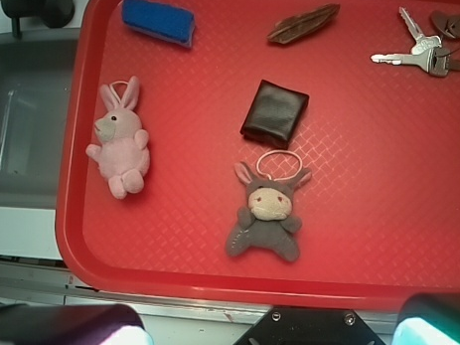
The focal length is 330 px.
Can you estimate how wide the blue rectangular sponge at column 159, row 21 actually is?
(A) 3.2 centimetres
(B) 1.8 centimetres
A
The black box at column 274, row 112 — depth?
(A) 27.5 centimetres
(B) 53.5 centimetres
A
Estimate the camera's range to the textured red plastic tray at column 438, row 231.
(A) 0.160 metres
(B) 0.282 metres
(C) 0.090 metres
B
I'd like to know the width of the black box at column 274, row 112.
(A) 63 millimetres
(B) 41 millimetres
B
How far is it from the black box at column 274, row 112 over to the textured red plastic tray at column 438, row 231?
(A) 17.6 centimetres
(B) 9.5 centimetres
A
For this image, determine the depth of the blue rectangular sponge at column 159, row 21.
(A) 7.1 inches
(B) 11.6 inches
B
